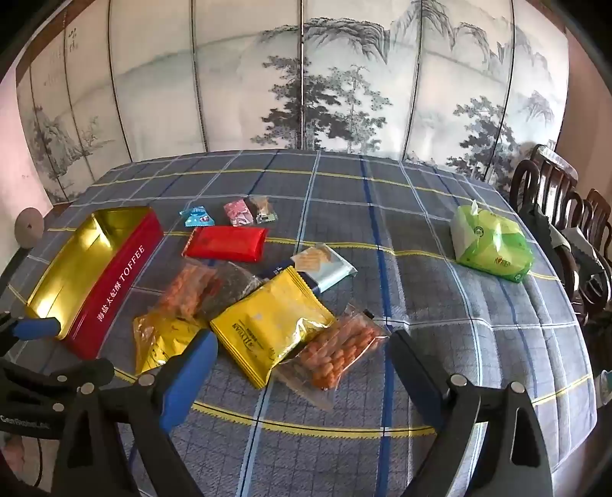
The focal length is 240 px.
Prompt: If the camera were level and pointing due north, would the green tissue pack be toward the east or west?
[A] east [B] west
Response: [A] east

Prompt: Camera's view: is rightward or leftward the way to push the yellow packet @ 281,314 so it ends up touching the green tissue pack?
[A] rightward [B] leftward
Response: [A] rightward

